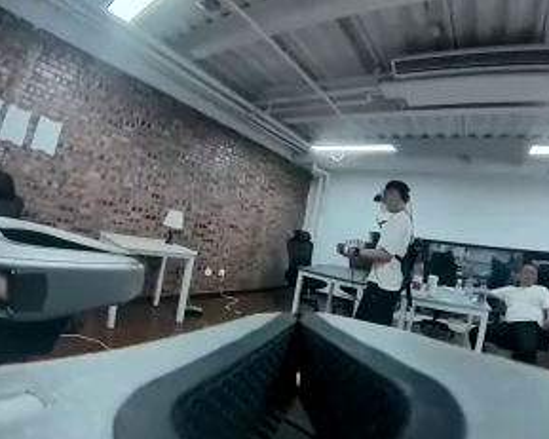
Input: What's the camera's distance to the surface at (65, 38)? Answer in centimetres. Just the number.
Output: 195.6
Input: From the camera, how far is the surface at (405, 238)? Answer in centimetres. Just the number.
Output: 199.9
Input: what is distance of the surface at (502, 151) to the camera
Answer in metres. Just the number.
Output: 3.211
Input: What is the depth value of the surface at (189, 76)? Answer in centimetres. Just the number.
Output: 263.7
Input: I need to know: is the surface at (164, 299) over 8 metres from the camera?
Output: nope
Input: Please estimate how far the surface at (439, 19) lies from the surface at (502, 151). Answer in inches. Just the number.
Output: 99.4
